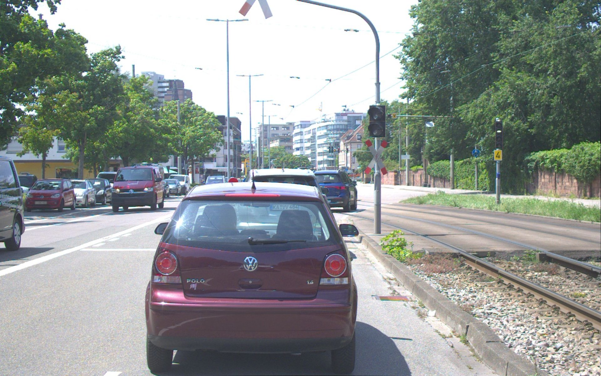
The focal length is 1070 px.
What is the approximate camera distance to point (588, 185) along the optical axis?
53.3 m

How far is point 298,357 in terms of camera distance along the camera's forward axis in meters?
7.57

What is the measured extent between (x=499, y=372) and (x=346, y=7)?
678 inches

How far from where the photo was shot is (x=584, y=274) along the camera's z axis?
54.3ft

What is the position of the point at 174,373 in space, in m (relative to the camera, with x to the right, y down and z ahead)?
(-0.92, 1.40, 7.96)

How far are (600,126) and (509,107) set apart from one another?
535cm

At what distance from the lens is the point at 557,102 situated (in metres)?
62.4

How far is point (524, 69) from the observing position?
62.5 m

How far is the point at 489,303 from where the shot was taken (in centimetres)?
1286

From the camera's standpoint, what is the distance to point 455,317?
11.2 meters

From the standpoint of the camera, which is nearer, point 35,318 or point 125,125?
point 35,318

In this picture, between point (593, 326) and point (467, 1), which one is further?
point (467, 1)

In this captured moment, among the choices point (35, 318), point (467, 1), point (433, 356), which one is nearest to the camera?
point (433, 356)

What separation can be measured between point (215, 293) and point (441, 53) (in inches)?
2502

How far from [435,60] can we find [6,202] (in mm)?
52956

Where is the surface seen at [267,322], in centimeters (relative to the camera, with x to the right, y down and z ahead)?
(-22, 97, 753)

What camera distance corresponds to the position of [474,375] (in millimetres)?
8647

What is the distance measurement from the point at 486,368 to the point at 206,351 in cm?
273

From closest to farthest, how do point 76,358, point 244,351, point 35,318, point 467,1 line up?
point 244,351 → point 76,358 → point 35,318 → point 467,1

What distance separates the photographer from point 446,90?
6948cm

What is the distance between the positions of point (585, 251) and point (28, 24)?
31.4 meters

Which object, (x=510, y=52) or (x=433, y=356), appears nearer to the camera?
(x=433, y=356)

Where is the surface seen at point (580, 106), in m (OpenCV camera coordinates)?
(17.78, -4.86, 67.67)
